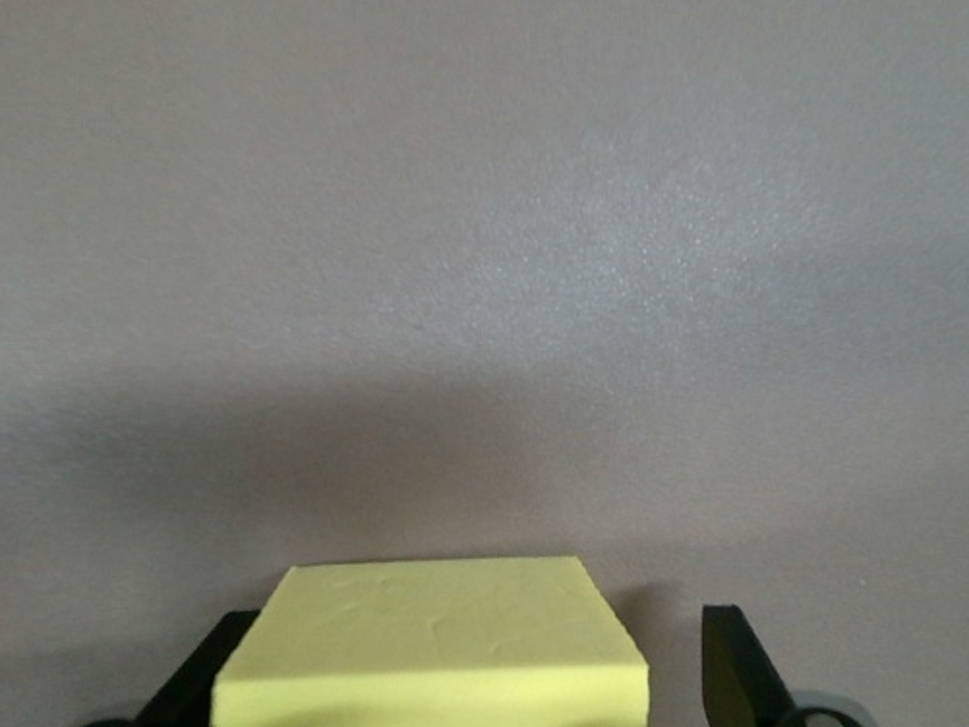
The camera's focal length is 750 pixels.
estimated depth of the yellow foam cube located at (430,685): 10.7 cm
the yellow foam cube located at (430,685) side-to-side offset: left by 0.5 cm
